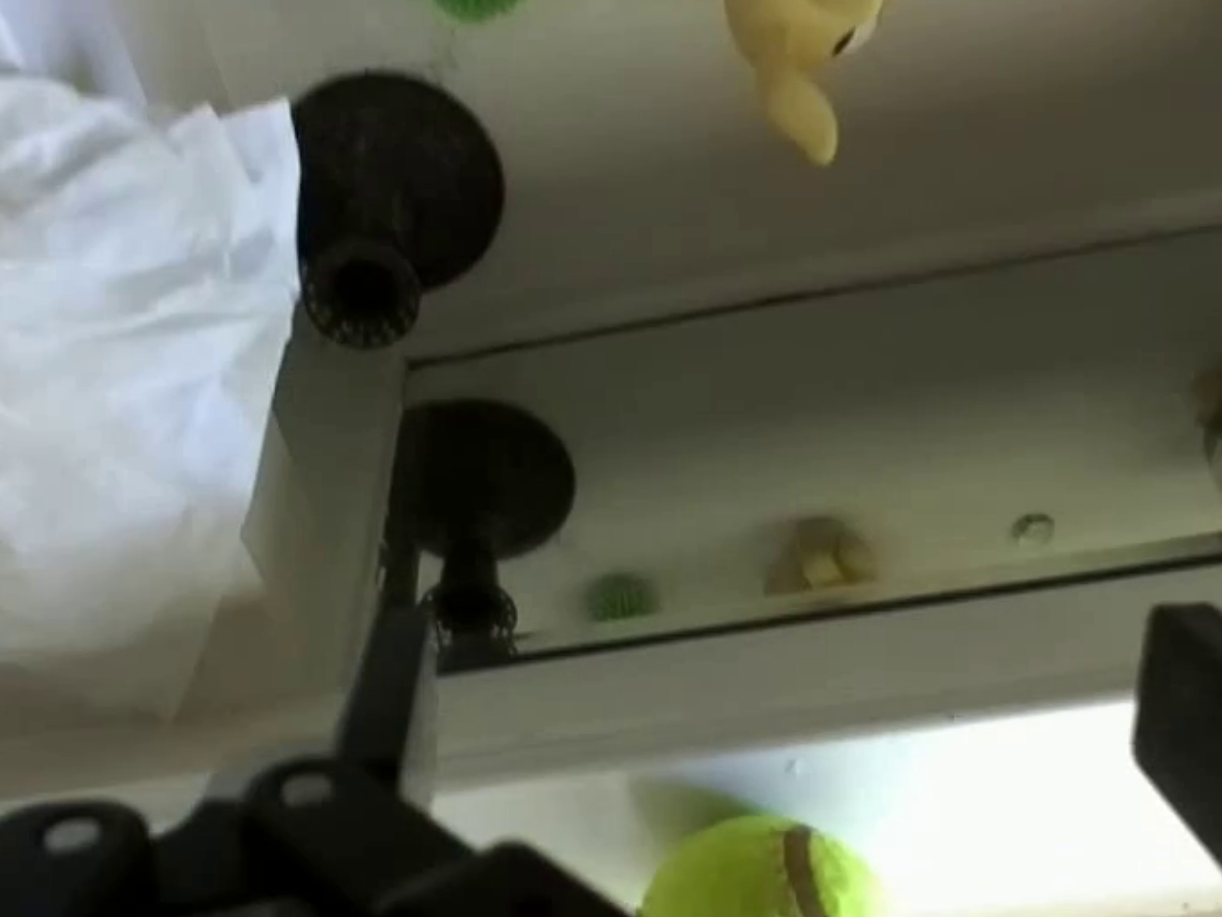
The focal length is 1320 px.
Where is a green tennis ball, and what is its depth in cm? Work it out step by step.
Pixel: (764, 881)
Edges: (642, 899), (874, 874)
Apparent span = √((874 - 642)² + (899 - 874)²) = 233 px
True span ≈ 5.6 cm
Distance from the camera = focal length × true span / apparent span = 1320 × 5.6 / 233 = 31.7 cm
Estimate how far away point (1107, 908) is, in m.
0.346
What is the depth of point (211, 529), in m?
0.372
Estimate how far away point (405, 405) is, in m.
0.592
